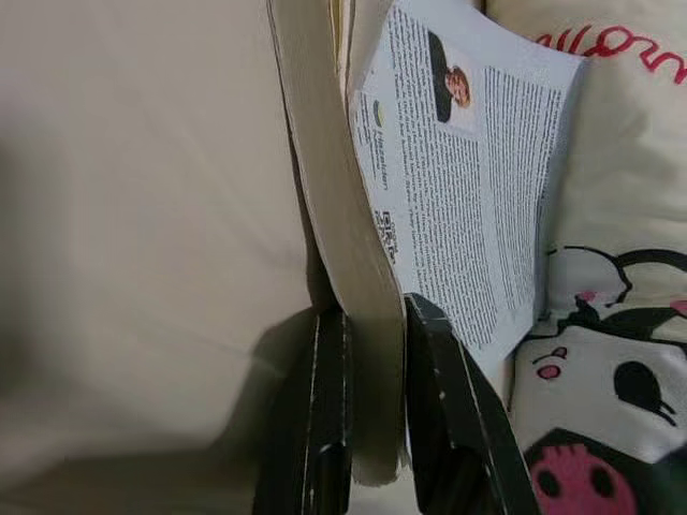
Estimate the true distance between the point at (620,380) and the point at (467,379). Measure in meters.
About 0.159 meters, straight-line.

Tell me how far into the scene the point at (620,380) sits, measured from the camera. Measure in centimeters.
Roughly 19.3 centimeters.

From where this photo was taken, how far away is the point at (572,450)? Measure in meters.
0.193 meters.

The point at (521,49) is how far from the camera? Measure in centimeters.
It's about 18.4 centimeters away.

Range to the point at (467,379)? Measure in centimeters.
Its depth is about 7.6 centimeters.

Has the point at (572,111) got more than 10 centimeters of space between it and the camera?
Yes.

